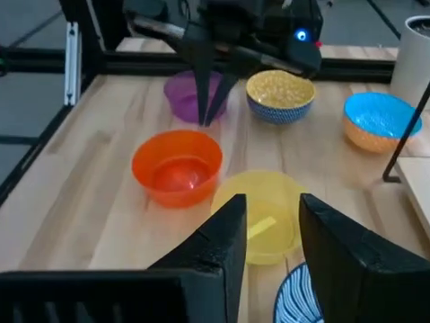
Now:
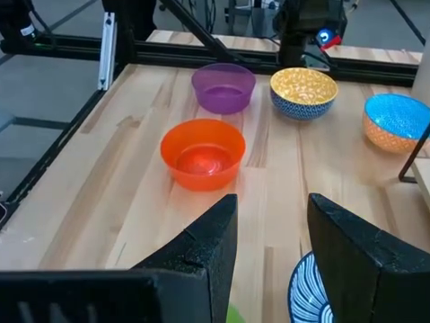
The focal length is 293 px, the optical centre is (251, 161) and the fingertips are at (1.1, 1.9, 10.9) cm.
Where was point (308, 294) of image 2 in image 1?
[296, 312]
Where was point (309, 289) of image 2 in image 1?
[297, 307]
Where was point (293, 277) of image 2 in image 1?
[278, 297]
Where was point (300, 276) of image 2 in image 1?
[285, 295]
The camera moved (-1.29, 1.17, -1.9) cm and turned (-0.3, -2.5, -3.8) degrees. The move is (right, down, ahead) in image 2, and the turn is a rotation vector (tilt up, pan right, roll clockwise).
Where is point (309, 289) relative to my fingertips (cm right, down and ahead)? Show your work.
In image 1: (297, 307)
Lens distortion: small
With the camera's turn undone = (297, 307) rotated by (0.3, 2.5, 3.8) degrees = (300, 309)
Parallax in y = 309 − 289 = 20 px
Pixels from centre = 309 − 161 = 148 px
Depth = (focal length × move down − pixels from centre × move ahead) ÷ parallax = (293 × 1.17 − 148 × (-1.9)) ÷ 20 = (342.81 − (-281.2)) ÷ 20 = 624.01 ÷ 20 = 31.2 cm
Right of the camera = (x − centre x) × depth ÷ focal length = (309 − 251) × 31.2 ÷ 293 = 6.2 cm
Down from the camera = (y − centre y) × depth ÷ focal length = (289 − 161) × 31.2 ÷ 293 = 13.6 cm
Offset = (right, down, depth) − fingertips = (6.2, 13.6, 31.2) − (1.1, 1.9, 10.9) = (5.1, 11.7, 20.3) cm
If I closed now, would that point be between the fingertips? no
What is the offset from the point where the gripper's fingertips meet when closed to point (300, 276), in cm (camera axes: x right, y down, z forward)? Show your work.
In image 1: (285, 295)
Lens distortion: small
With the camera's turn undone = (285, 295) rotated by (0.3, 2.5, 3.8) degrees = (289, 296)
Parallax in y = 296 − 276 = 20 px
Pixels from centre = 296 − 161 = 135 px
Depth = (focal length × move down − pixels from centre × move ahead) ÷ parallax = (293 × 1.17 − 135 × (-1.9)) ÷ 20 = (342.81 − (-256.5)) ÷ 20 = 599.31 ÷ 20 = 30.0 cm
Right of the camera = (x − centre x) × depth ÷ focal length = (300 − 251) × 30.0 ÷ 293 = 5.0 cm
Down from the camera = (y − centre y) × depth ÷ focal length = (276 − 161) × 30.0 ÷ 293 = 11.8 cm
Offset = (right, down, depth) − fingertips = (5.0, 11.8, 30.0) − (1.1, 1.9, 10.9) = (3.9, 9.9, 19.1) cm
If I closed now, would that point be between the fingertips? no
